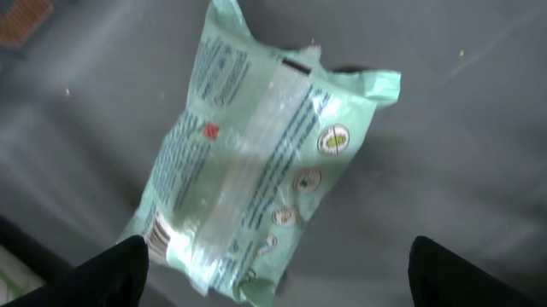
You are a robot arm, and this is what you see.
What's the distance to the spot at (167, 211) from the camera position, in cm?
11.5 cm.
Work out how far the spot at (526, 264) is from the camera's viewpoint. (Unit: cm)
Approximately 13.0 cm.
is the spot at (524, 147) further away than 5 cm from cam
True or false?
True
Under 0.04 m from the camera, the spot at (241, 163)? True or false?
False
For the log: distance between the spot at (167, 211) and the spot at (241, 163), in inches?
About 1.5 in, straight-line.
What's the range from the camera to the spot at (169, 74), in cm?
Looks like 13.6 cm.
